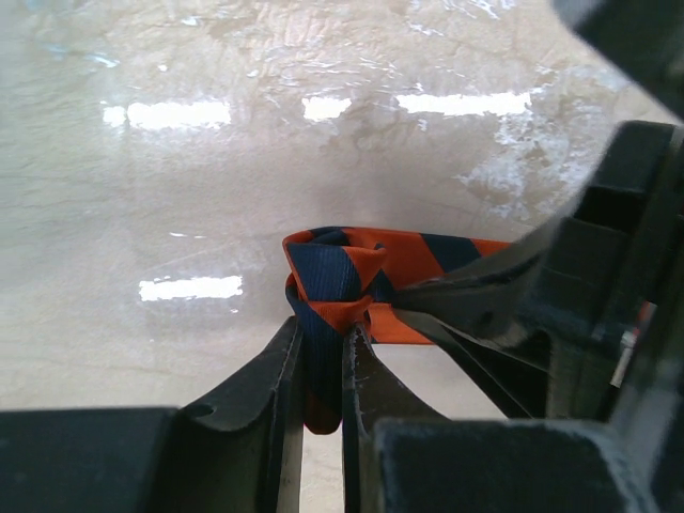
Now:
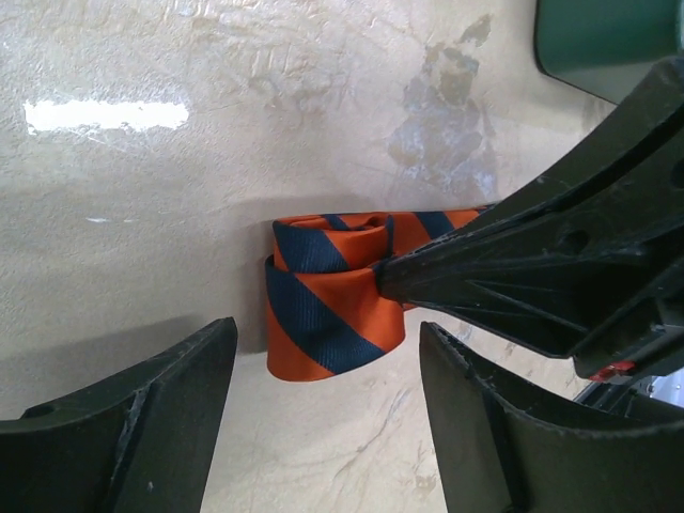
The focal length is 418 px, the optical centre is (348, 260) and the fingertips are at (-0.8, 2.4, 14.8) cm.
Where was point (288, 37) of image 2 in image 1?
[349, 81]
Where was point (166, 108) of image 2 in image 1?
[232, 153]
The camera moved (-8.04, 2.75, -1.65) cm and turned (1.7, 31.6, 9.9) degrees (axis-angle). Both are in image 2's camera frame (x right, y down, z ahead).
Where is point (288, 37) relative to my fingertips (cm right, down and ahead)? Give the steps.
Same point in image 1: (349, 81)
Lens distortion: small
Without the rotation = (349, 81) rotated by (-1.7, -31.6, -9.9) degrees = (56, 88)
Parallax in x = 56 - 288 = -232 px
Pixels from centre = 56 - 348 = -292 px
Depth = (focal length × move right - pixels from centre × move ahead) / parallax = (418 × (-8.04) - (-292) × (-1.65)) / (-232) = (-3360.72 - 481.8) / (-232) = -3842.52 / (-232) = 16.6 cm
Right of the camera = (x - centre x) × depth / focal length = (288 - 348) × 16.6 / 418 = -2.4 cm
Down from the camera = (y - centre y) × depth / focal length = (37 - 260) × 16.6 / 418 = -8.9 cm
From the fingertips = (right, down, depth) - fingertips = (-2.4, -8.9, 16.6) - (-0.8, 2.4, 14.8) = (-1.6, -11.3, 1.8) cm
Between the fingers? no
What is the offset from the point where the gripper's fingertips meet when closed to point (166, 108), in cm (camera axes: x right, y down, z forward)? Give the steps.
Same point in image 1: (232, 153)
Lens distortion: small
Without the rotation = (232, 153) rotated by (-1.7, -31.6, -9.9) degrees = (-126, 180)
Parallax in x = -126 - 166 = -292 px
Pixels from centre = -126 - 348 = -474 px
Depth = (focal length × move right - pixels from centre × move ahead) / parallax = (418 × (-8.04) - (-474) × (-1.65)) / (-292) = (-3360.72 - 782.1) / (-292) = -4142.82 / (-292) = 14.2 cm
Right of the camera = (x - centre x) × depth / focal length = (166 - 348) × 14.2 / 418 = -6.2 cm
Down from the camera = (y - centre y) × depth / focal length = (108 - 260) × 14.2 / 418 = -5.2 cm
From the fingertips = (right, down, depth) - fingertips = (-6.2, -5.2, 14.2) - (-0.8, 2.4, 14.8) = (-5.4, -7.6, -0.6) cm
Between the fingers? no
